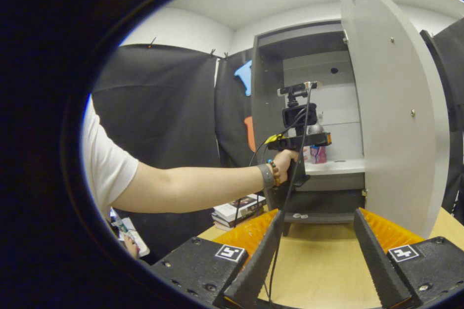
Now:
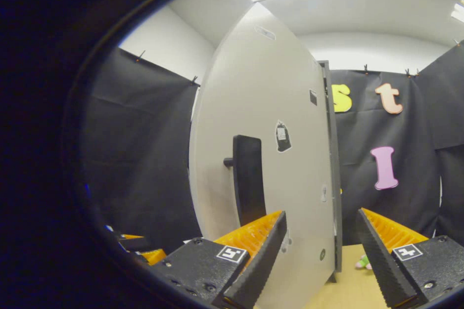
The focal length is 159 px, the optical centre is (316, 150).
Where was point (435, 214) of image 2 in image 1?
[459, 172]
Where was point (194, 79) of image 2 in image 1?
[212, 52]
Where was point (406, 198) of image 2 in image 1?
hidden
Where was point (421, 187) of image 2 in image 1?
hidden
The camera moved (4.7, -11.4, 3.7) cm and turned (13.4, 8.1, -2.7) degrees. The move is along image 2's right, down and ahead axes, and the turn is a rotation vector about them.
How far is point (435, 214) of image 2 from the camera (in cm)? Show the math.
Same point in image 1: (459, 172)
Lens distortion: too large to triangulate
Depth ~ 86.4 cm
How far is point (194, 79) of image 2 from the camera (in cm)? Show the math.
Same point in image 1: (212, 52)
Lens distortion: too large to triangulate
Depth ~ 96.5 cm
